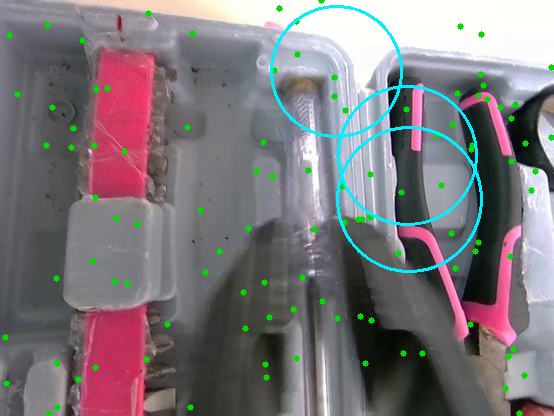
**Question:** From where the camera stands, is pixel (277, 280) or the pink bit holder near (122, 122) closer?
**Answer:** Pixel (277, 280) is nearer.

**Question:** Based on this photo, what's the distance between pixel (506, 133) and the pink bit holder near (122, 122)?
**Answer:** That's roughly 137 millimeters.

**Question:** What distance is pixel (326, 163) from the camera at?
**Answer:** Depth: 114 millimeters.

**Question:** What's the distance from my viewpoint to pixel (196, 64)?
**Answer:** 114 millimeters.

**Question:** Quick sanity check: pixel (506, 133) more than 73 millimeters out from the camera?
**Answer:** Yes

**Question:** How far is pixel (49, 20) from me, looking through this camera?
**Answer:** Somewhere near 97 millimeters.

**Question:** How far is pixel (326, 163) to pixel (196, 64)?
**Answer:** Estimated: 55 millimeters.

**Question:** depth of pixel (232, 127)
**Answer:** Around 117 millimeters.

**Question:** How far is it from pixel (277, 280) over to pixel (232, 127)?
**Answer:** That's roughly 67 millimeters.

